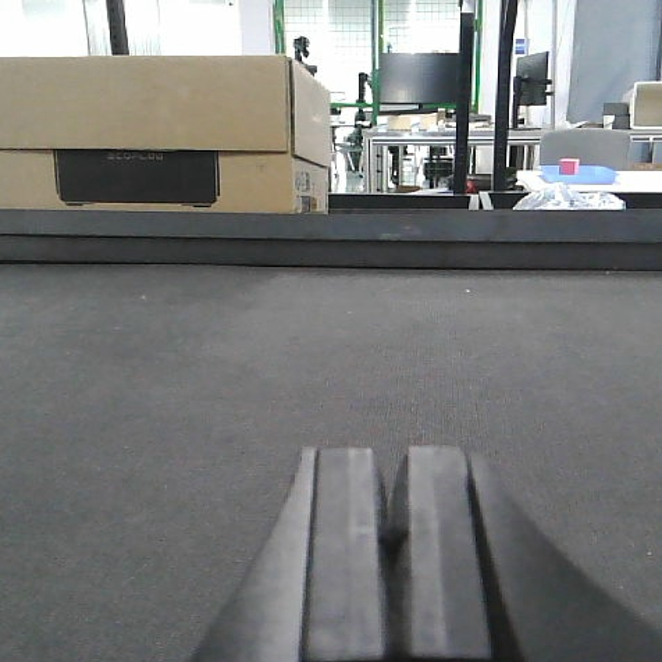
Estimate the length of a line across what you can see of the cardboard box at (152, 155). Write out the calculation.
Actual size ≈ 20.9 cm
Endpoints: (152, 57), (152, 209)
Size in the image = 209 - 57 = 152 px
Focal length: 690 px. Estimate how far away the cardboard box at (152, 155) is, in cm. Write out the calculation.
Distance from the camera = focal length · actual size / size in the image = 690 · 20.9 / 152 = 94.9 cm
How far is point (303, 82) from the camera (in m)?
1.009
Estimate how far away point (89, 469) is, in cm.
46.1
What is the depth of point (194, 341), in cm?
69.7
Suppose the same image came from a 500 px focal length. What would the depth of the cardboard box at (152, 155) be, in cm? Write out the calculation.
Distance from the camera = focal length · actual size / size in the image = 500 · 20.9 / 152 = 68.8 cm
